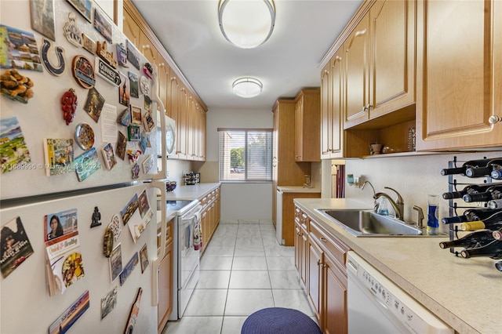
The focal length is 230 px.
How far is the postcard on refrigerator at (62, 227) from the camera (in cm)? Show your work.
Opposite edges: (76, 209), (45, 242)
True size ≈ 10.7 cm
Apparent size = √((76 − 45)² + (242 − 209)²) = 45 px
Distance = focal length × true size / apparent size = 230 × 10.7 / 45 = 54.7 cm
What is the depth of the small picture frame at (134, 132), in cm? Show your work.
Opposite edges: (133, 124), (133, 140)
True size ≈ 6.4 cm
Apparent size = 140 − 124 = 16 px
Distance = focal length × true size / apparent size = 230 × 6.4 / 16 = 92.0 cm
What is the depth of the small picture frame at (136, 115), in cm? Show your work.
Opposite edges: (136, 106), (136, 124)
True size ≈ 7.0 cm
Apparent size = 124 − 106 = 18 px
Distance = focal length × true size / apparent size = 230 × 7.0 / 18 = 89.4 cm
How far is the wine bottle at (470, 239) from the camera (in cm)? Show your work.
Opposite edges: (439, 246), (493, 236)
True size ≈ 21.1 cm
Apparent size = √((493 − 439)² + (246 − 236)²) = 55 px
Distance = focal length × true size / apparent size = 230 × 21.1 / 55 = 88.2 cm
